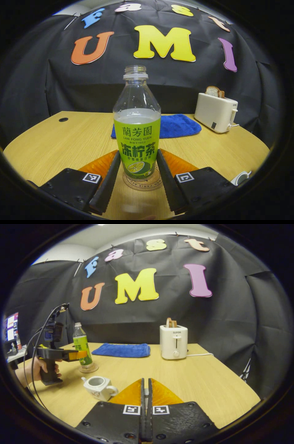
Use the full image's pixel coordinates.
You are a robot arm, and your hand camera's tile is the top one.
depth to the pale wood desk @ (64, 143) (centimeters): 19.4
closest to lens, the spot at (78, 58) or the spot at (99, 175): spot at (99, 175)
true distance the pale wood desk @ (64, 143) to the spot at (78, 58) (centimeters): 54.6
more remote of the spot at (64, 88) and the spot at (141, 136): spot at (64, 88)
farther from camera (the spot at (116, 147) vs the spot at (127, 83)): spot at (116, 147)
